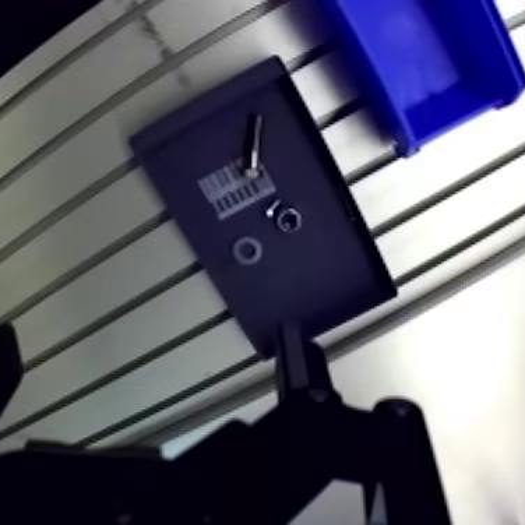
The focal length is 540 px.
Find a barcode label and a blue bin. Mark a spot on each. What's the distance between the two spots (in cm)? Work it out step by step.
Barcode label: at (233, 191), depth ≈ 41.3 cm
Blue bin: at (436, 67), depth ≈ 37.7 cm
Difference across the image ≈ 18.7 cm
Depth difference = 41.3 − 37.7 = 3.6 cm
Straight-line distance = √(difference across the image² + depth difference²) = √(18.7² + 3.6²) = 19.0 cm
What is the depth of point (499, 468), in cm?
51.0
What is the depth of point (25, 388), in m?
0.492
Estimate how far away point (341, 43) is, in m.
0.364
